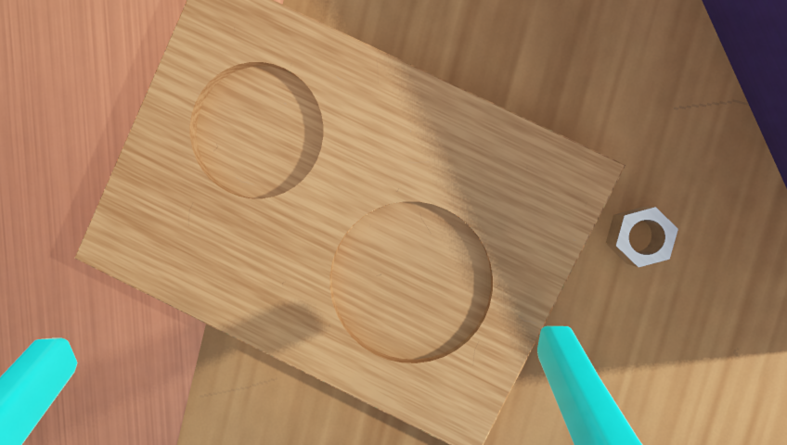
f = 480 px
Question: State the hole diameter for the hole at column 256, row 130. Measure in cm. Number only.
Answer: 4.2

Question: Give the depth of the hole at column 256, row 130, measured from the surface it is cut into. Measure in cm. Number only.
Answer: 0.5

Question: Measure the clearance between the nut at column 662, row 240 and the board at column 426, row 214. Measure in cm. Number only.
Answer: 0.6

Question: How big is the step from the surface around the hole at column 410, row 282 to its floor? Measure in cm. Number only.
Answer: 0.4

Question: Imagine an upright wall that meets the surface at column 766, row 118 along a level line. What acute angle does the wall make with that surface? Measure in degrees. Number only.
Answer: 0

